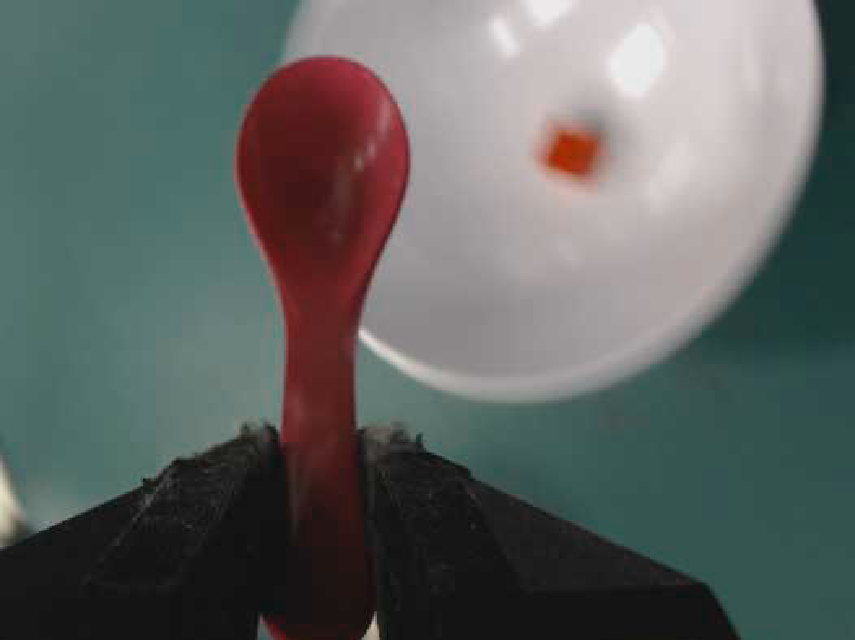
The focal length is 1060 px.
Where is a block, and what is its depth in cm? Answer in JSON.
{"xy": [572, 150], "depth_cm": 30.5}
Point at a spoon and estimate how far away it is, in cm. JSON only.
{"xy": [319, 210], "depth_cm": 16.8}
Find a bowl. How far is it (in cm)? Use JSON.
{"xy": [629, 278], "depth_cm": 28.9}
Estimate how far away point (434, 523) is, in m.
0.105
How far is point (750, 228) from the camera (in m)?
0.248
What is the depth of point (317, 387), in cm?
15.2
